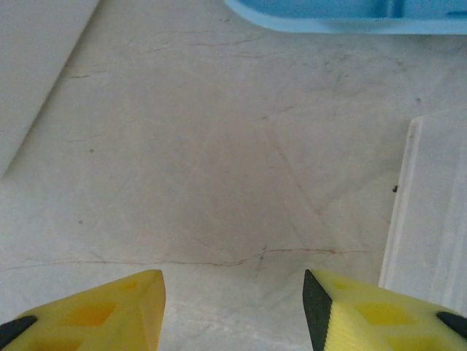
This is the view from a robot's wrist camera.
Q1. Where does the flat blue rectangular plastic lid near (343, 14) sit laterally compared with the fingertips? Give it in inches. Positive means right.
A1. 1.5

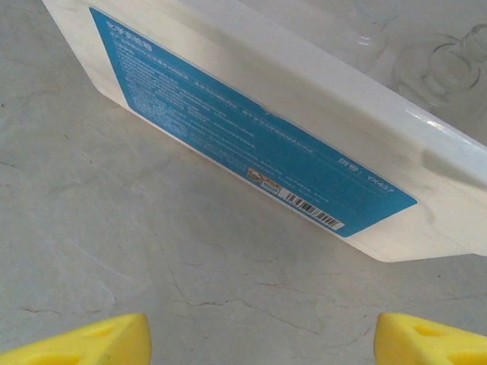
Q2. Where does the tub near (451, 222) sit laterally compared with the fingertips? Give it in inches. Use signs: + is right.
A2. 3.4

